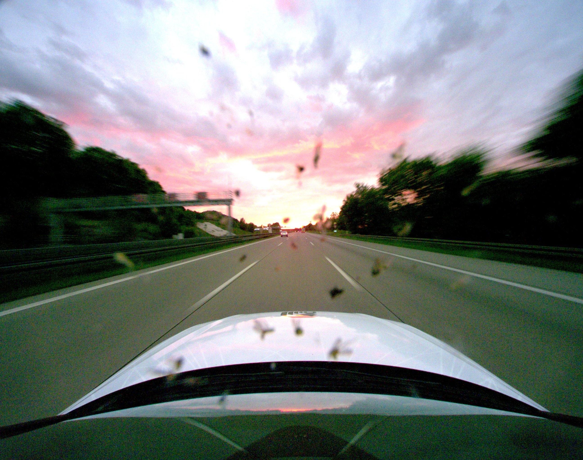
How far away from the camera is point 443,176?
18887 millimetres

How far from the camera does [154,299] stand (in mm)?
5060

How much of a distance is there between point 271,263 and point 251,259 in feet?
6.42

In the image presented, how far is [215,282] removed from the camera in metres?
6.71

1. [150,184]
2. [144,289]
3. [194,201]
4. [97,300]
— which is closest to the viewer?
[97,300]

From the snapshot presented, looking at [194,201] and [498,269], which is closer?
[498,269]

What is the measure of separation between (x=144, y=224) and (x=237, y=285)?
5969 cm

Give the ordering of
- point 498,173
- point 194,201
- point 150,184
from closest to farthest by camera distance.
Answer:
point 498,173 → point 194,201 → point 150,184

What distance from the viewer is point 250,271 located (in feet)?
27.5

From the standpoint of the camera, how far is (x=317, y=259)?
11.4 m

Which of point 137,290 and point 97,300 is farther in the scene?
point 137,290

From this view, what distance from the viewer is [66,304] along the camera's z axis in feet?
15.8

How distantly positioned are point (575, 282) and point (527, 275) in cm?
101

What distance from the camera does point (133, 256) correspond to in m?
9.72

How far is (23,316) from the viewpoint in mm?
4159

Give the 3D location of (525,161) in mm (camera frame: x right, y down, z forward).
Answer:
(12395, -3559, 11731)

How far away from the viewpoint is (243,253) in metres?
15.3

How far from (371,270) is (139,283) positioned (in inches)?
302

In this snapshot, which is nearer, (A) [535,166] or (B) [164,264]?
(B) [164,264]

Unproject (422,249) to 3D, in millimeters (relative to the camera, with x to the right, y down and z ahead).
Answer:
(8953, 1446, 15367)

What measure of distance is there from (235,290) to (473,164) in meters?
20.7

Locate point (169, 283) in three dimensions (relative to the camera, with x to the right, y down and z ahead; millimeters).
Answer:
(-3846, 1656, 6670)

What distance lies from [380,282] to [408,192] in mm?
24128
